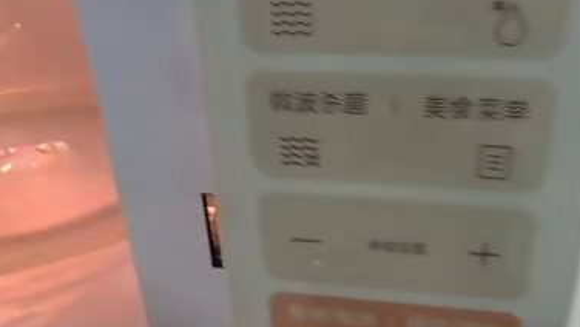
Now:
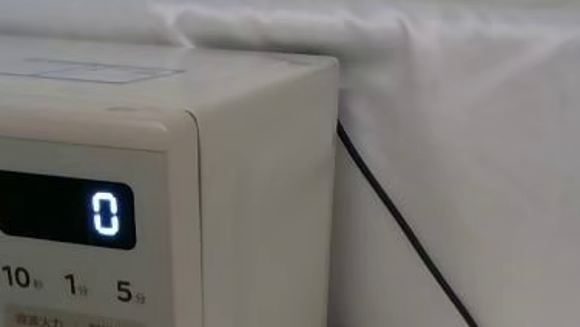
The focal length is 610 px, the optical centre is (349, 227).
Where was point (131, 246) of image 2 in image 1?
out of view
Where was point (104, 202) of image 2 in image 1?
out of view
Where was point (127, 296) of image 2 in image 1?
out of view
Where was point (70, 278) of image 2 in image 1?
out of view
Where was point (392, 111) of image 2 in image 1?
out of view
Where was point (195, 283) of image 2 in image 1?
out of view
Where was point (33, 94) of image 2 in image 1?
out of view
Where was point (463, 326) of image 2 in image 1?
out of view
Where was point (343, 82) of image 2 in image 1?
out of view
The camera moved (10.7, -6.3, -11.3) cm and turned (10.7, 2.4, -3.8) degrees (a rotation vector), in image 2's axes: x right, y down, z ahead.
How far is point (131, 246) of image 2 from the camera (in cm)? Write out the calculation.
In image 1: out of view, so can't triangulate
Depth ≈ 20.9 cm
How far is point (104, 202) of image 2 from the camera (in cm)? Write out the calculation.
In image 1: out of view, so can't triangulate
Depth ≈ 20.5 cm
